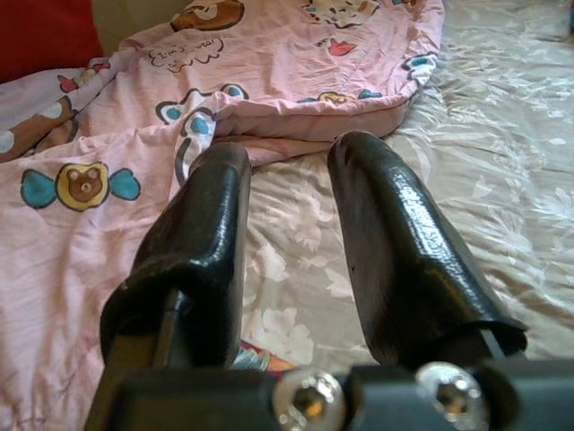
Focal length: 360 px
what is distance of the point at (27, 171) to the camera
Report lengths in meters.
0.398 m
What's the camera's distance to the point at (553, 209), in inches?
17.7 in
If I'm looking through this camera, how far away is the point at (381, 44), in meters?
0.682 m
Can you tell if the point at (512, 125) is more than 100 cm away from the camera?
No
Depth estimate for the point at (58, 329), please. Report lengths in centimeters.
33.1 cm
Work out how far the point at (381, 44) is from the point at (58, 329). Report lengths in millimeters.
677 mm
